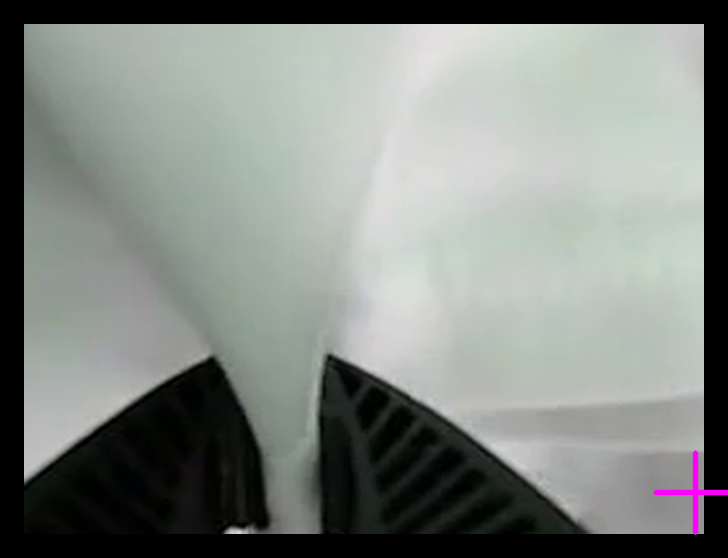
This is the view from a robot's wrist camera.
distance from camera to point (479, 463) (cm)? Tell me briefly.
Relative to the camera, point (479, 463) sits at a depth of 10.9 centimetres.
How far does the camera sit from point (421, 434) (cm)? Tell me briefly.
Along the camera's viewing axis, point (421, 434) is 11.2 centimetres out.
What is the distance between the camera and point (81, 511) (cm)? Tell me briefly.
From the lens, point (81, 511) is about 10.3 centimetres away.
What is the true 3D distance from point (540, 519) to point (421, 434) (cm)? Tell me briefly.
Measured point to point, point (540, 519) and point (421, 434) are 1.5 centimetres apart.
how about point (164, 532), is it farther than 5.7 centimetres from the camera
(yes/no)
Yes.
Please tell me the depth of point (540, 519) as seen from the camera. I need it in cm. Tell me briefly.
The camera sees point (540, 519) at a depth of 10.2 centimetres.
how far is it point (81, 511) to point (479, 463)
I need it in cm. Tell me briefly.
A string stretched from point (81, 511) to point (479, 463) would measure 3.6 centimetres.
